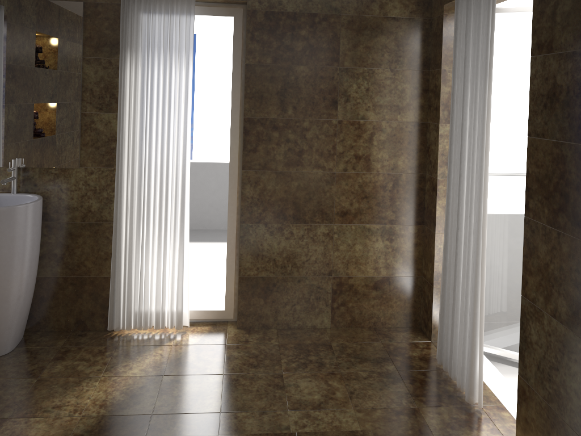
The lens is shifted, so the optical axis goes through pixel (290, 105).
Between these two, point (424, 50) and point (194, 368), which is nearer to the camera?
point (194, 368)

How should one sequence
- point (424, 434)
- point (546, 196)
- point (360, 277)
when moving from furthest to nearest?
point (360, 277) → point (424, 434) → point (546, 196)

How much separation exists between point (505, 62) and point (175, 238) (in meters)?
2.39

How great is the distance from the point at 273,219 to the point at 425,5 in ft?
5.87

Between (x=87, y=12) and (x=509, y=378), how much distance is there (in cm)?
340

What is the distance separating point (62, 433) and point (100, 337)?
90 cm

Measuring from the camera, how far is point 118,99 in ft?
10.5

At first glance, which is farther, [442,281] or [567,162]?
[442,281]

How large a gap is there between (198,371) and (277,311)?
0.70 metres

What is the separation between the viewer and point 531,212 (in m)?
2.15

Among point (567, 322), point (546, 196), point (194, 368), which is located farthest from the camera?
point (194, 368)

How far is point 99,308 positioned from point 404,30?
2.75 meters

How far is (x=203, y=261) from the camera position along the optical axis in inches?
184

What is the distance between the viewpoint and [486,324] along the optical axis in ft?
10.2

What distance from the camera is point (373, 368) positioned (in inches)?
113

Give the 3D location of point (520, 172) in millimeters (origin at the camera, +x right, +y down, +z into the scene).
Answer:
(1420, 414, 3027)

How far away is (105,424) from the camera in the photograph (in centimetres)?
231

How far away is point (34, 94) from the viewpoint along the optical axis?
3139 millimetres

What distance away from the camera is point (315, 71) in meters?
3.31

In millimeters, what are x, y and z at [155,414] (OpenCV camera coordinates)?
(-659, 1509, 2397)

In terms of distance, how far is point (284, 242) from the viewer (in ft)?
10.9

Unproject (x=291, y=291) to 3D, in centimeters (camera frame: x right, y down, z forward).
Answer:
(1, 126, 333)

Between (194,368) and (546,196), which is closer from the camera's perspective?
(546,196)
